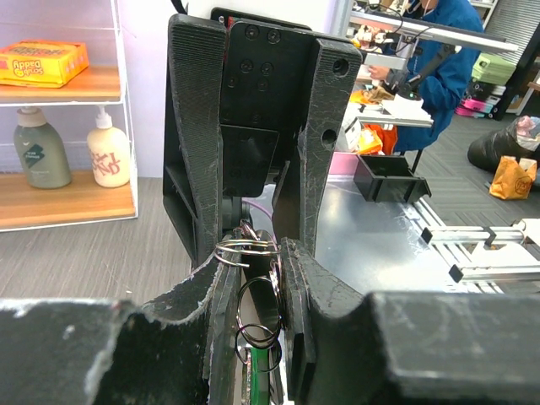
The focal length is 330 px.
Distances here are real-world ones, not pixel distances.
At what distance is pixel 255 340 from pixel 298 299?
0.129ft

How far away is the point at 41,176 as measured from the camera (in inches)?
27.02

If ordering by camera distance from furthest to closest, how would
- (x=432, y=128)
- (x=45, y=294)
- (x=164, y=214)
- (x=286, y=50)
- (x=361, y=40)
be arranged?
(x=432, y=128) > (x=361, y=40) > (x=164, y=214) > (x=45, y=294) > (x=286, y=50)

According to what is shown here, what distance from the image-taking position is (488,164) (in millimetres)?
2926

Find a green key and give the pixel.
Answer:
[262, 374]

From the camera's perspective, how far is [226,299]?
79 mm

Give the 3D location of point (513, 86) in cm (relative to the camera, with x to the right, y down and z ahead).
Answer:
(291.8, -141.7, 393.8)

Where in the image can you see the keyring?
(256, 315)

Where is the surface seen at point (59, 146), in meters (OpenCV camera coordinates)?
(-0.438, -0.120, 0.679)

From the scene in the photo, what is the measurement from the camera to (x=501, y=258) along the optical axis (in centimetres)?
71.6

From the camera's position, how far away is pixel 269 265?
0.409ft

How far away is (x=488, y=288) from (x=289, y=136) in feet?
2.170

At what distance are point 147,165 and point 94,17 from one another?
0.325 metres

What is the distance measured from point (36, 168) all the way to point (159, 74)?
320mm

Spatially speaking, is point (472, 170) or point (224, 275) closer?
point (224, 275)

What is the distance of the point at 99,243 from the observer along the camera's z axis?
2.025ft

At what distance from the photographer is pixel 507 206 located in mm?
2537

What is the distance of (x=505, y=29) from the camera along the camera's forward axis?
12.830 ft

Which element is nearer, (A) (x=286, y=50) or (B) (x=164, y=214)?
(A) (x=286, y=50)
